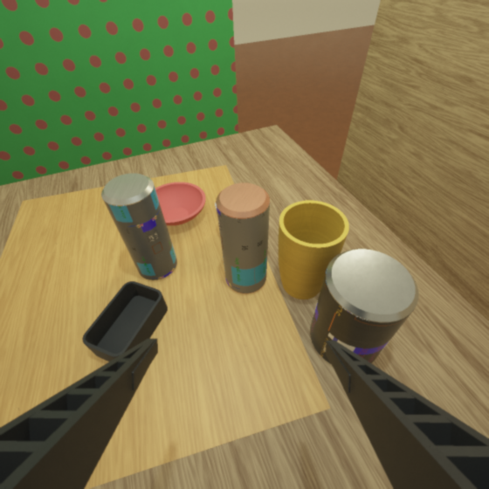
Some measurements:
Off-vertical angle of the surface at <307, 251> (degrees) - 0°
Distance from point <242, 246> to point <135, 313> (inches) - 6.3 inches
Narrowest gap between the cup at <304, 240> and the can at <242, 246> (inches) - 0.4 inches
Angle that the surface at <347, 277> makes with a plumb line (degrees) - 90°
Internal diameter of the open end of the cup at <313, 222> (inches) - 2.4 inches
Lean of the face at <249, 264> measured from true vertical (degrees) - 0°
